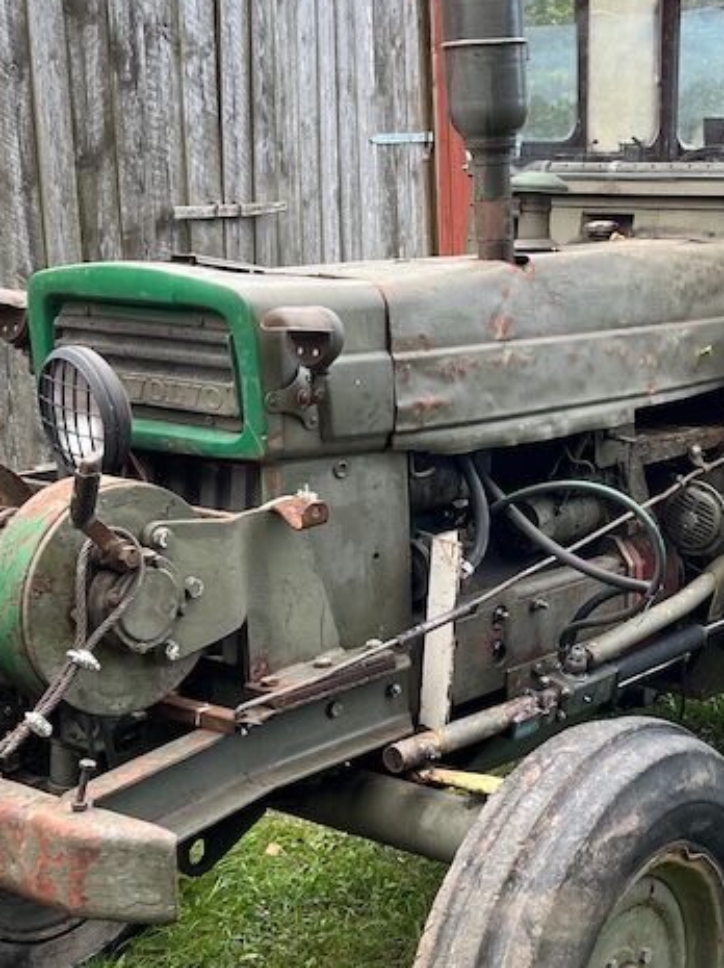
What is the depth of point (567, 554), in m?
3.31
